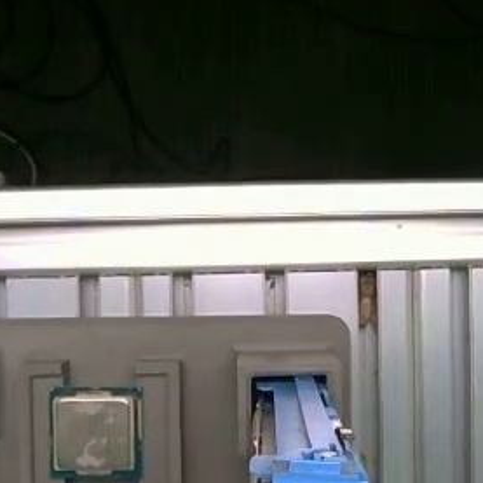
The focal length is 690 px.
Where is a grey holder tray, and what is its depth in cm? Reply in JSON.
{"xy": [192, 347], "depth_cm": 28.7}
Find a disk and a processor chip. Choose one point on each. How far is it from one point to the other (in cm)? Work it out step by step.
Disk: at (307, 445), depth ≈ 16.8 cm
Processor chip: at (96, 433), depth ≈ 27.5 cm
Gap across the image ≈ 8.2 cm
Depth gap = 27.5 - 16.8 = 10.7 cm
Total distance = √(gap across the image² + depth gap²) = √(8.2² + 10.7²) = 13.5 cm
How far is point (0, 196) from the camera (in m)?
0.294
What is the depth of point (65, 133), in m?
1.133
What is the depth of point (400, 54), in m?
1.144
